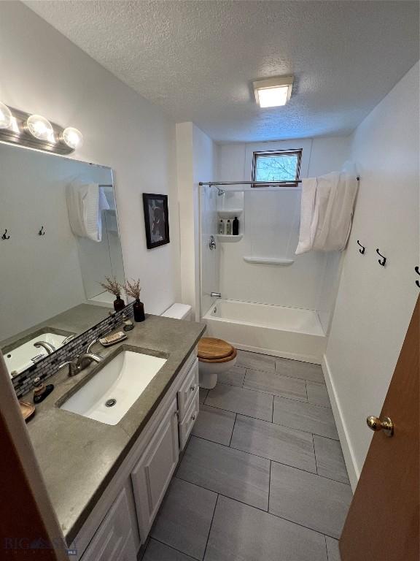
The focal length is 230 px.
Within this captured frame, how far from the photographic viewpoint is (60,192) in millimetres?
1171

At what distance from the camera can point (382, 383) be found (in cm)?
124

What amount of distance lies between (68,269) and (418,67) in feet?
7.13

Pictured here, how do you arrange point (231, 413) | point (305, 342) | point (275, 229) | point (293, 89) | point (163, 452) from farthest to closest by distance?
1. point (275, 229)
2. point (305, 342)
3. point (231, 413)
4. point (293, 89)
5. point (163, 452)

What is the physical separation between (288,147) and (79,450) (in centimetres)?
330

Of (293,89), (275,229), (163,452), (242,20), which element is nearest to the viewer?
(242,20)

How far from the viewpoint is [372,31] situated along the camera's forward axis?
40.4 inches

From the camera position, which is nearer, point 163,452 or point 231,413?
point 163,452

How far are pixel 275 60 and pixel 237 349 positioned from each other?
8.56 feet

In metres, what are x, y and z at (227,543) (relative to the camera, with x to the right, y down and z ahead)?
(0.09, 1.40, 1.21)

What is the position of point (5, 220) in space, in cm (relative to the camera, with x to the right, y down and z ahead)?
(-87, -25, 96)

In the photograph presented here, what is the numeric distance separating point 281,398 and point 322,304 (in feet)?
4.35

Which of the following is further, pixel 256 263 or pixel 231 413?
pixel 256 263

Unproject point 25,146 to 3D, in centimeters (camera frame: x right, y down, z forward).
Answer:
(-81, -59, 99)

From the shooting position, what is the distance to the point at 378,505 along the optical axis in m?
0.85

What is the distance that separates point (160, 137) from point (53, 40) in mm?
926

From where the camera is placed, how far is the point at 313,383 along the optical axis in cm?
228

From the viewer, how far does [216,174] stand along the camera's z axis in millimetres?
3014

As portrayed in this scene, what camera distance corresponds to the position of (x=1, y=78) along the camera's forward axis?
89 cm

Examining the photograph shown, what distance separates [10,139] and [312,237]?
2232mm

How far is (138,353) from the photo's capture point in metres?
1.38

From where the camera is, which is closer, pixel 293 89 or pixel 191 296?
pixel 293 89

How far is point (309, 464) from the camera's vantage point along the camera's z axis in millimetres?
1572
